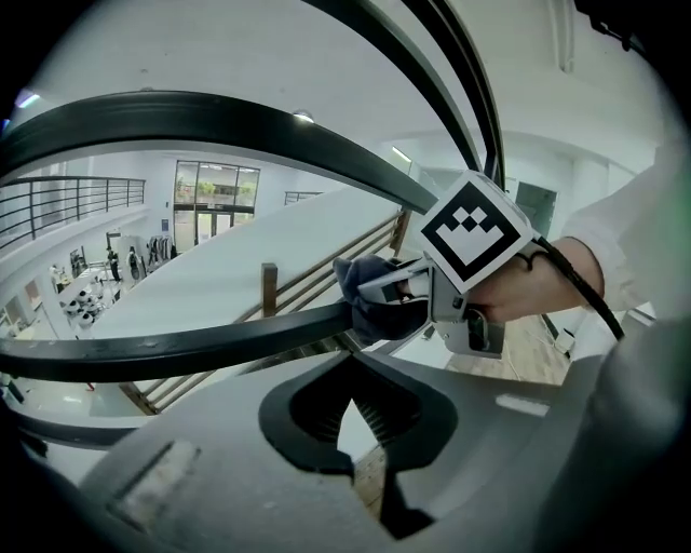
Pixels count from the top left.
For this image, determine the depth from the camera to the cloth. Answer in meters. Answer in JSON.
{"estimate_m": 0.21}
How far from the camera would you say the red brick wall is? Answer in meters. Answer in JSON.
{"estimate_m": null}
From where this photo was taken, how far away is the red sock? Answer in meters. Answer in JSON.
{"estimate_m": null}
